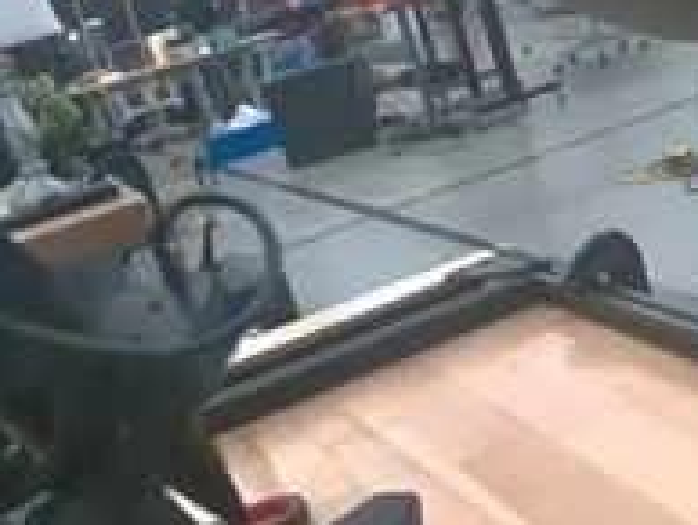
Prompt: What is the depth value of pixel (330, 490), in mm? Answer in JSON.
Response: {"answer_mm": 643}

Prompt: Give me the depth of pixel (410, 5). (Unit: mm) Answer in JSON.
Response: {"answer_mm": 5466}

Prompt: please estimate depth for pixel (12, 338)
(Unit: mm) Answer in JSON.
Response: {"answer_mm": 454}

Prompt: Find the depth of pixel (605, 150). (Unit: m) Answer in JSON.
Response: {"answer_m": 4.817}

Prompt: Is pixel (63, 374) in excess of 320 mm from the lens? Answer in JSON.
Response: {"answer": true}

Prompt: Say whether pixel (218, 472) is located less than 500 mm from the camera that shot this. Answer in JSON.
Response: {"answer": false}

